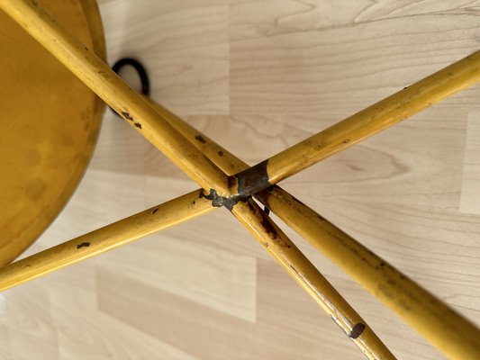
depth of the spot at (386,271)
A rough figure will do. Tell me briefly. The spot at (386,271) sits about 32 cm away.
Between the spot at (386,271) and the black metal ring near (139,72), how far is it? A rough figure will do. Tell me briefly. It comes to 35 cm.
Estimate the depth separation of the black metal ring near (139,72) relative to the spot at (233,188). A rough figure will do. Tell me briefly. About 22 cm further away.
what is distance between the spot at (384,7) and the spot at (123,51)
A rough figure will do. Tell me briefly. Roughly 25 cm.
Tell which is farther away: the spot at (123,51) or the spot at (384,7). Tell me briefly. The spot at (123,51), it's more distant.
